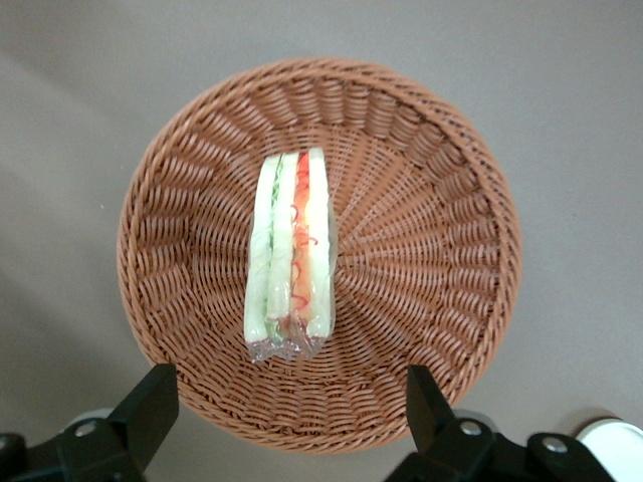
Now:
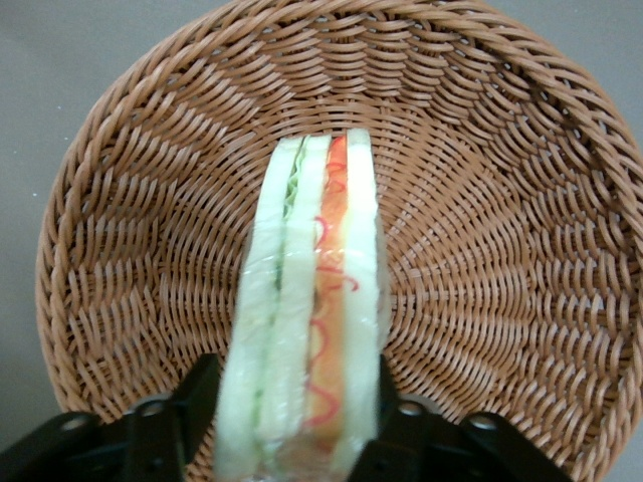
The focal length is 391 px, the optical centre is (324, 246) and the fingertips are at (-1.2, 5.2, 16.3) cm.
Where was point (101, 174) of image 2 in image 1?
[154, 189]
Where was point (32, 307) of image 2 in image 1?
[114, 284]
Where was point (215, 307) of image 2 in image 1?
[231, 274]
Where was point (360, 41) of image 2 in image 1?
[311, 92]
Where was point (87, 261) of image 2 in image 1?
[147, 246]
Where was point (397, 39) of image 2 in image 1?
[334, 90]
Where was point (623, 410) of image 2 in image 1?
[496, 316]
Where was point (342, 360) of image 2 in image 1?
[309, 280]
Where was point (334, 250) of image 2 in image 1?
[302, 223]
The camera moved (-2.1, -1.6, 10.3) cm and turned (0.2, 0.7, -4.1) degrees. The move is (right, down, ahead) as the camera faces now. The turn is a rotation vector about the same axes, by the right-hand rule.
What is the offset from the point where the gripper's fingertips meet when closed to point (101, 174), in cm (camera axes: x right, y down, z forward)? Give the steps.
In image 1: (154, 189)
Lens distortion: small
Without the rotation = (154, 189) rotated by (-0.2, -0.7, 4.1) degrees = (153, 178)
Parallax in x = 153 − 101 = 52 px
Pixels from centre = 153 − 324 = -171 px
Depth = (focal length × move right − pixels from centre × move ahead) ÷ parallax = (391 × (-2.1) − (-171) × 10.3) ÷ 52 = (-821.1 − (-1761.3)) ÷ 52 = 940.2 ÷ 52 = 18.1 cm
Right of the camera = (x − centre x) × depth ÷ focal length = (101 − 324) × 18.1 ÷ 391 = -10.3 cm
Down from the camera = (y − centre y) × depth ÷ focal length = (174 − 246) × 18.1 ÷ 391 = -3.3 cm
Offset = (right, down, depth) − fingertips = (-10.3, -3.3, 18.1) − (-1.2, 5.2, 16.3) = (-9.1, -8.5, 1.8) cm
Would the fingertips close on that exact spot? no
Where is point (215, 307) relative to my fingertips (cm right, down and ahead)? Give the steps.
In image 1: (231, 274)
Lens distortion: small
Without the rotation = (231, 274) rotated by (-0.2, -0.7, 4.1) degrees = (224, 269)
Parallax in y = 269 − 307 = -38 px
Pixels from centre = 269 − 246 = 23 px
Depth = (focal length × move down − pixels from centre × move ahead) ÷ parallax = (391 × (-1.6) − 23 × 10.3) ÷ (-38) = (-625.6 − 236.9) ÷ (-38) = -862.5 ÷ (-38) = 22.7 cm
Right of the camera = (x − centre x) × depth ÷ focal length = (215 − 324) × 22.7 ÷ 391 = -6.3 cm
Down from the camera = (y − centre y) × depth ÷ focal length = (307 − 246) × 22.7 ÷ 391 = 3.5 cm
Offset = (right, down, depth) − fingertips = (-6.3, 3.5, 22.7) − (-1.2, 5.2, 16.3) = (-5.1, -1.7, 6.4) cm
Would the fingertips close on that exact spot? no
